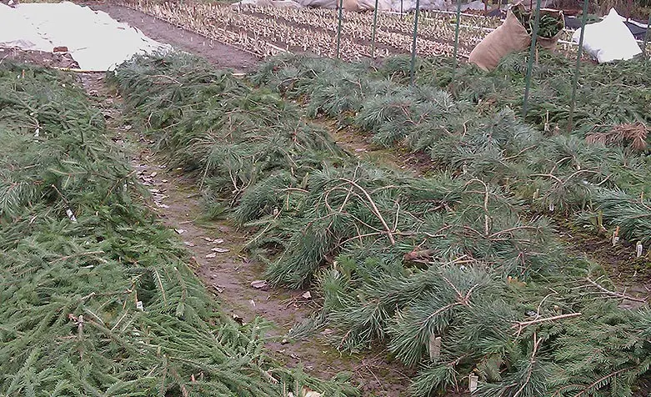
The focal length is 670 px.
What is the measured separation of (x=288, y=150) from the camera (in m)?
6.14

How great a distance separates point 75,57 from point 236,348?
37.3ft

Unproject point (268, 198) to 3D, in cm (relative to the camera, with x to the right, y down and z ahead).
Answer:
(-45, 0, 540)

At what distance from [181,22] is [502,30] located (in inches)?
383

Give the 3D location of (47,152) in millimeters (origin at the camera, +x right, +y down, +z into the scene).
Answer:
(-2103, -350, 5105)

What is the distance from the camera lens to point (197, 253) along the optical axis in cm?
514

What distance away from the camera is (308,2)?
25.8 metres

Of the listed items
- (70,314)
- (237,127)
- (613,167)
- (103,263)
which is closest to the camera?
(70,314)

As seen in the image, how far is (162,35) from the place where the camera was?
16578mm

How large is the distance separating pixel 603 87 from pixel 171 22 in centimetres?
1270

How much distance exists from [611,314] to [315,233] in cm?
196

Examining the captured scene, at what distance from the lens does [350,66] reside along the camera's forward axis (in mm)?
10992

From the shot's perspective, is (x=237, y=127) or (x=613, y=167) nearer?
(x=613, y=167)

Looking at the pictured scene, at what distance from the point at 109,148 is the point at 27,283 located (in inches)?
114

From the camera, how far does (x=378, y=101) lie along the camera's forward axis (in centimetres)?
823

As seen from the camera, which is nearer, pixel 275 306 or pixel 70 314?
pixel 70 314

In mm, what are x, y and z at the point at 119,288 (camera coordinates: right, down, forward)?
(-1082, 475, 3543)

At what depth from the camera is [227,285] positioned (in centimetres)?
464

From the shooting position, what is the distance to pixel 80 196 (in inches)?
182

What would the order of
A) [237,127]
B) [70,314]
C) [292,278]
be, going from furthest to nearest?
[237,127], [292,278], [70,314]

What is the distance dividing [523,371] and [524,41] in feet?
29.6

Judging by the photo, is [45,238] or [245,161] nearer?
[45,238]

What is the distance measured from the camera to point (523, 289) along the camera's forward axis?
3680 millimetres
